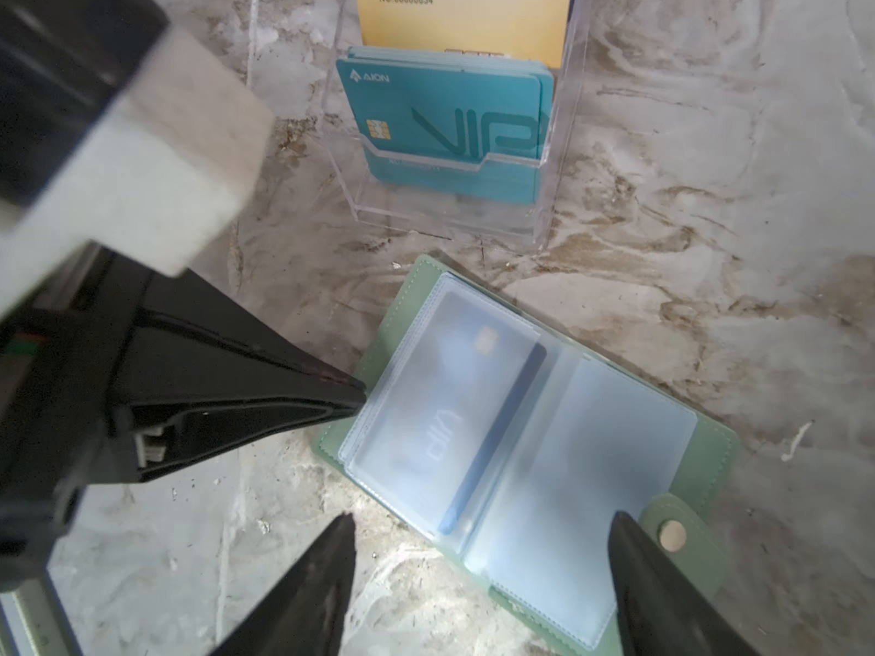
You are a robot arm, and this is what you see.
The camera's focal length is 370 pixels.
[request] Which of the tan-gold card near (464, 21) or the pale VIP credit card near (437, 407) sits with a smaller gap to the image's upper border?
[reply] The tan-gold card
[request] Ranked by vertical place in the image, with rank 1 nearest the top edge, which of the tan-gold card near (464, 21) or the pale VIP credit card near (437, 407) has the higher-numbered rank?
[reply] The pale VIP credit card
